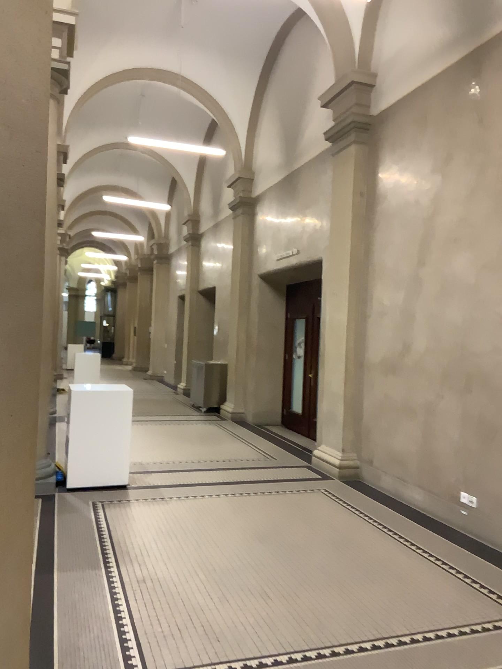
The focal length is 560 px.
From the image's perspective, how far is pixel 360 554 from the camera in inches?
165

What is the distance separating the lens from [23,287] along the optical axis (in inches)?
61.3

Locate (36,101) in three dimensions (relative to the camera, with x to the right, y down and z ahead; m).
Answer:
(-0.61, -0.65, 1.61)

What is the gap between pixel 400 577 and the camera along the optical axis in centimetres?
380

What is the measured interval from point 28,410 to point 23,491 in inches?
8.6

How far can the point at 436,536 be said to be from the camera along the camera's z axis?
4727 mm

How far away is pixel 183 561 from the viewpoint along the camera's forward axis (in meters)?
3.89

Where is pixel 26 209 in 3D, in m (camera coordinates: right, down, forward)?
(-0.62, -0.33, 1.56)

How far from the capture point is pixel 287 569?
3.85 meters

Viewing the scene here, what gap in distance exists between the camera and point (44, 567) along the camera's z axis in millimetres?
3701

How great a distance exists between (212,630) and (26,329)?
224cm

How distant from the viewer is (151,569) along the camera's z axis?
3.73 meters

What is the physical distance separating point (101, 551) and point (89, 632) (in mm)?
1053

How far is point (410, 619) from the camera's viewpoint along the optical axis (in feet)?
10.6

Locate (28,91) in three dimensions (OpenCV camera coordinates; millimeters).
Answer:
(-623, -664, 1578)
